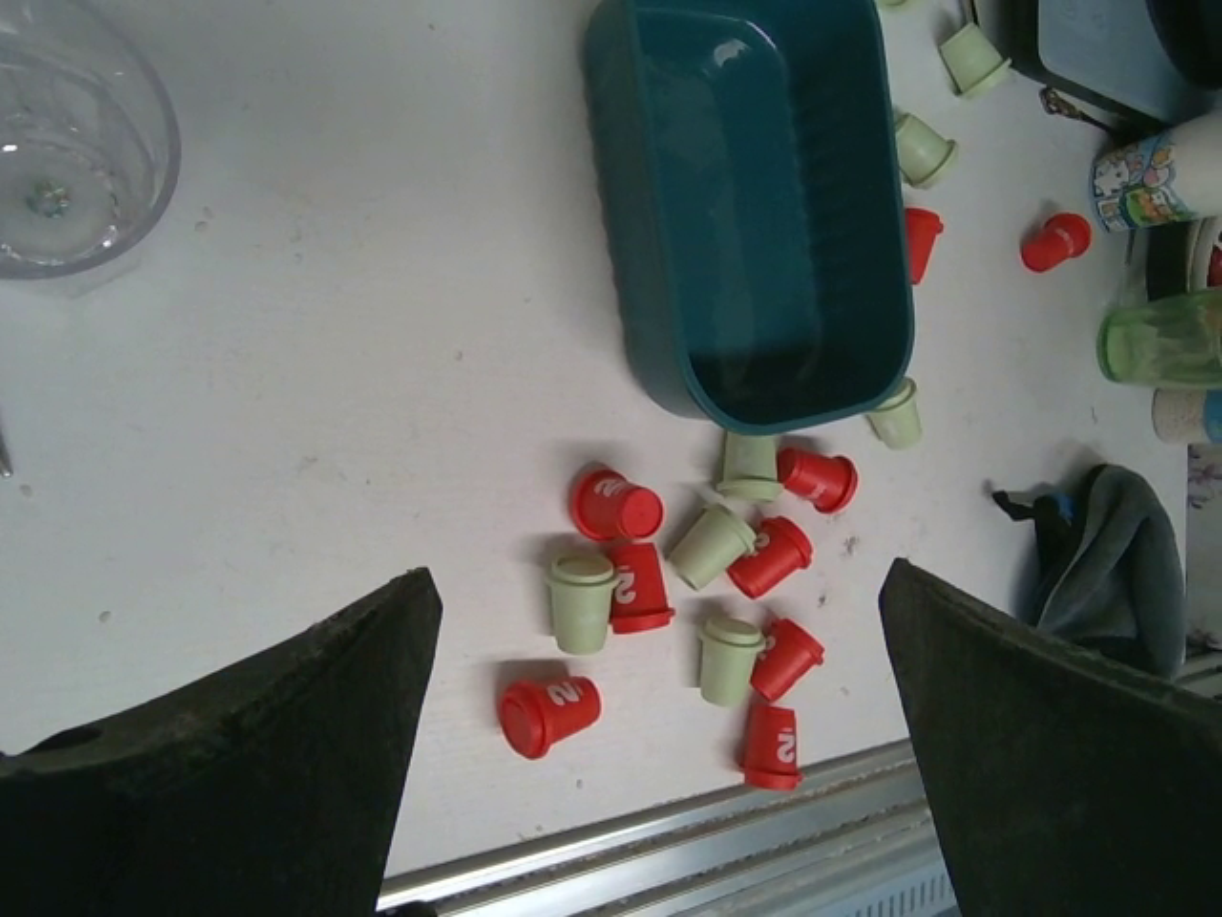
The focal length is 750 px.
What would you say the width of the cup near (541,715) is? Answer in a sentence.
From the image, the width of the cup near (541,715) is estimated at 3.1 centimeters.
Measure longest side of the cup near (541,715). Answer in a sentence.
Physically, the cup near (541,715) is about 4.9 centimeters in length.
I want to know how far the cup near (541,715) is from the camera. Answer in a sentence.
The photo places the cup near (541,715) at a depth of 34.8 centimeters.
